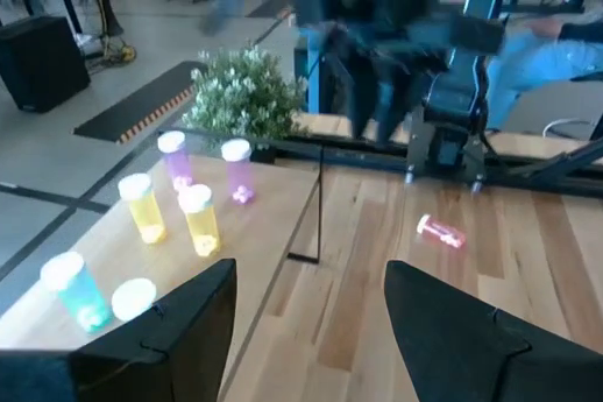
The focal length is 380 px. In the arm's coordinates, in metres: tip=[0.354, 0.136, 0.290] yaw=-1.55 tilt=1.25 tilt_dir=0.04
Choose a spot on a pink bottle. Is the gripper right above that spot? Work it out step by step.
Pink bottle: at (236, 149)
Where the gripper would land: below the image
Gap right in the image ≈ -0.062 m
Gap up in the image ≈ 0.239 m
Image right, in the arm's axes = (cos(yaw), sin(yaw)) = (cos(-1.55), sin(-1.55)) = (0.021, -1.000)
Image up, in the arm's axes = (-sin(yaw), cos(yaw)) = (1.000, 0.021)
Move = gap right × image right + gap up × image up = -0.062 × (0.021, -1.000) + 0.239 × (1.000, 0.021) = (0.238, 0.067) m
Goal = tip + move = (0.354, 0.136) + (0.238, 0.067) = (0.592, 0.203) m
Distance to move = √(0.238² + 0.067²) = 0.247 m
Lined up (within 0.02 m)? 0.247 ≥ 0.02, so no
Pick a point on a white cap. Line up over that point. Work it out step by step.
White cap: at (133, 297)
Where the gripper would land: below the image
Gap right in the image ≈ -0.108 m
Gap up in the image ≈ 0.070 m
Image right, in the arm's axes = (cos(yaw), sin(yaw)) = (cos(-1.55), sin(-1.55)) = (0.021, -1.000)
Image up, in the arm's axes = (-sin(yaw), cos(yaw)) = (1.000, 0.021)
Move = gap right × image right + gap up × image up = -0.108 × (0.021, -1.000) + 0.070 × (1.000, 0.021) = (0.068, 0.109) m
Goal = tip + move = (0.354, 0.136) + (0.068, 0.109) = (0.422, 0.245) m
Distance to move = √(0.068² + 0.109²) = 0.128 m
Lined up before moving (within 0.02 m)? 0.128 ≥ 0.02, so no
